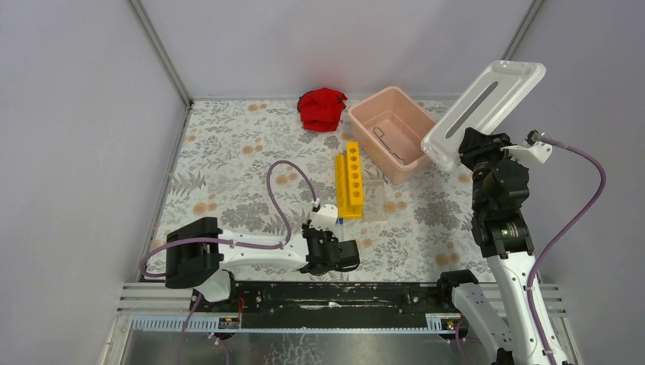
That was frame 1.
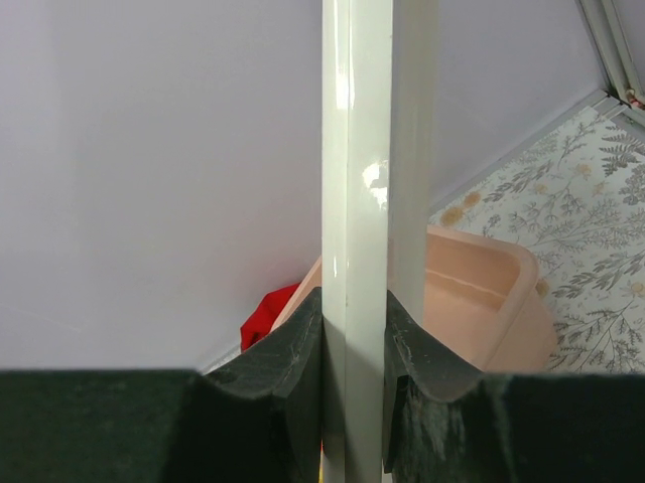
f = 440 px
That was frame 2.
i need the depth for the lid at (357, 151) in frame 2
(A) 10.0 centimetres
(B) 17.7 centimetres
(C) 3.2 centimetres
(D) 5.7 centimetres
A
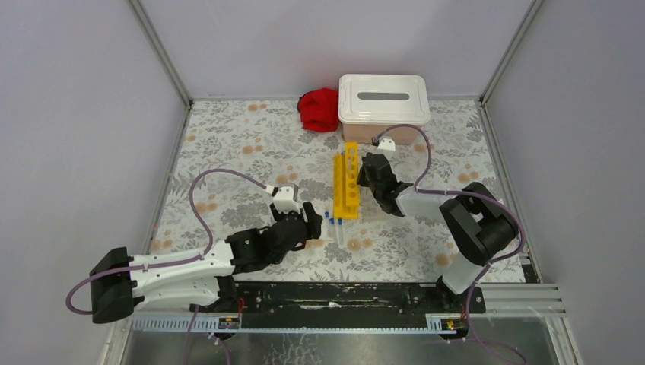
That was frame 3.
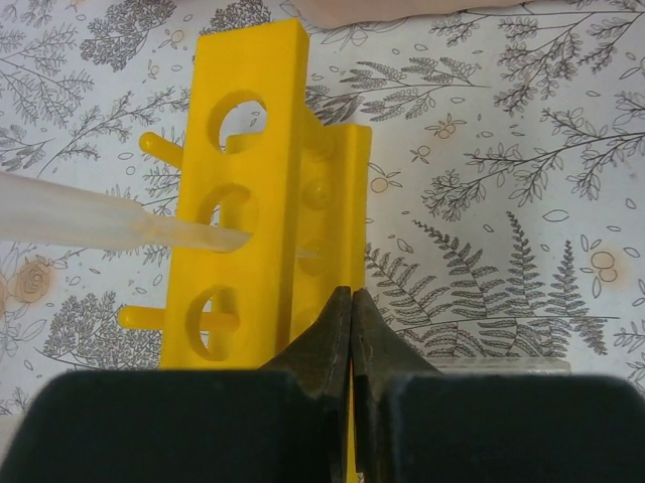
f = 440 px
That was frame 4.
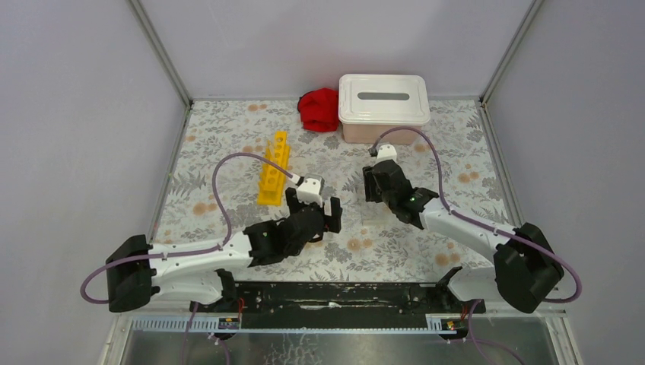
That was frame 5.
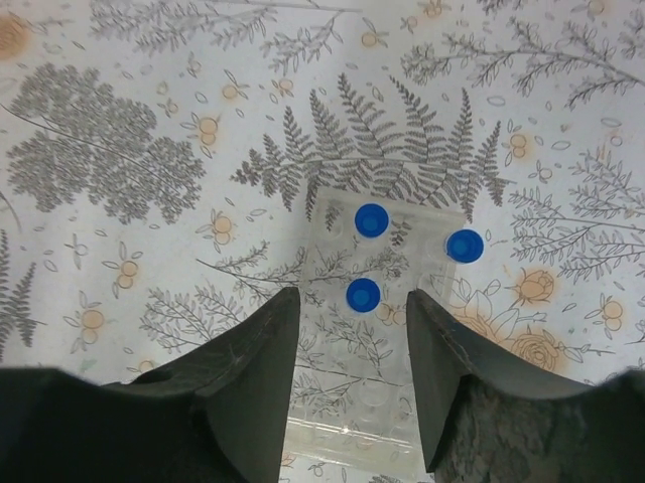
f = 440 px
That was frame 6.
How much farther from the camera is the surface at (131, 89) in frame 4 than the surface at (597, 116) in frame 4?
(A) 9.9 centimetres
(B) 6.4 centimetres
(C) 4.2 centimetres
A
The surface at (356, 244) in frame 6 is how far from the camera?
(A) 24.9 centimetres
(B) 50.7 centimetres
A
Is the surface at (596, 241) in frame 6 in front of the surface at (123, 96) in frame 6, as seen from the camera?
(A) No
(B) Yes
B
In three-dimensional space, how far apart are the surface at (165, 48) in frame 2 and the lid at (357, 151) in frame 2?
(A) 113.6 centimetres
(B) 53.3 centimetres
B
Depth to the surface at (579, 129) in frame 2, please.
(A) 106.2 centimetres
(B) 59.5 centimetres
B
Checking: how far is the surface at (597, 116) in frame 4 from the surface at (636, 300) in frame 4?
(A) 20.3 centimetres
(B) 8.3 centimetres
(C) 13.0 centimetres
B
